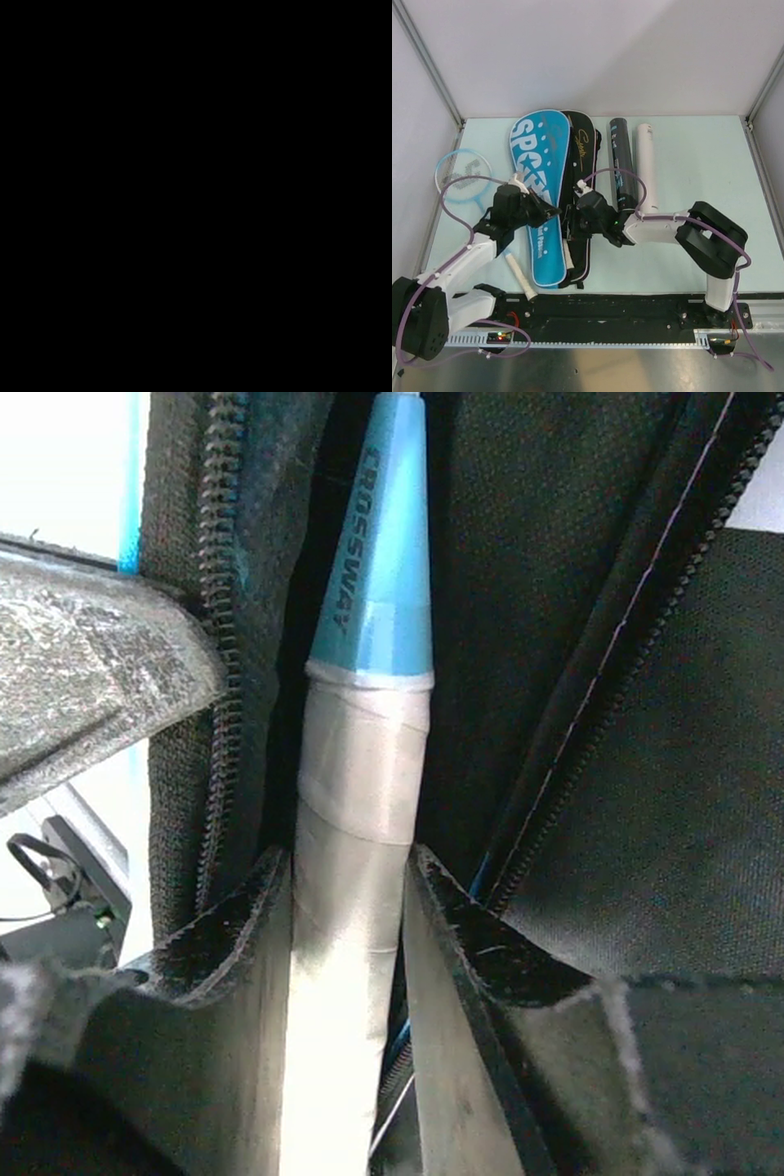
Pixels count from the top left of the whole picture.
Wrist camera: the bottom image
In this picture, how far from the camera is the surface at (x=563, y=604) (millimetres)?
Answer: Approximately 107 millimetres.
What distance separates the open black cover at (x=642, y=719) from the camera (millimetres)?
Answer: Approximately 112 millimetres.
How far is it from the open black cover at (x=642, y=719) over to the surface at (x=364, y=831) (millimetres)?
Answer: Approximately 53 millimetres.
